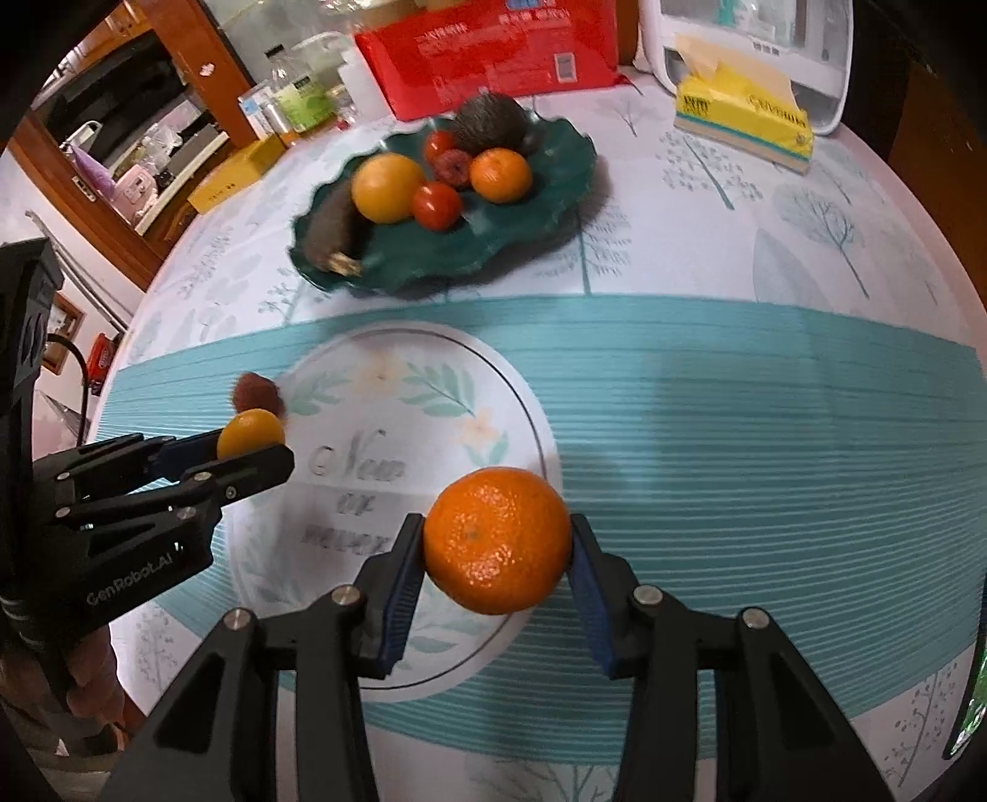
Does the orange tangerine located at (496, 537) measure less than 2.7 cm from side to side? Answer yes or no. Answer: No.
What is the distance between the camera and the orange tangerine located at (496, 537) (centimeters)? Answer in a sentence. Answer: Seen from the camera, the orange tangerine located at (496, 537) lies at a depth of 10.1 cm.
